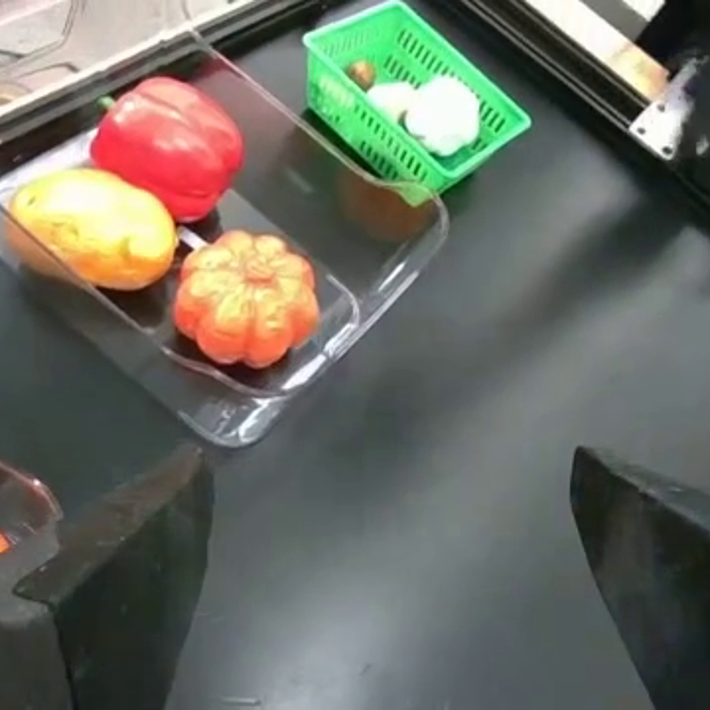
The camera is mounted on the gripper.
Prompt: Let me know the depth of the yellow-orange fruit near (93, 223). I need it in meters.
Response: Approximately 0.339 meters.

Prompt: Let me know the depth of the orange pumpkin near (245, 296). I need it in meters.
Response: Approximately 0.344 meters.

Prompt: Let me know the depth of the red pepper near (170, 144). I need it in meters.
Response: Approximately 0.366 meters.

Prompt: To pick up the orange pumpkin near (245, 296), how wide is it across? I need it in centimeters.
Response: Approximately 7.7 centimeters.

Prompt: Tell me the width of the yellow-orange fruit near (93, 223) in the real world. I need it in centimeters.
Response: Approximately 5.7 centimeters.

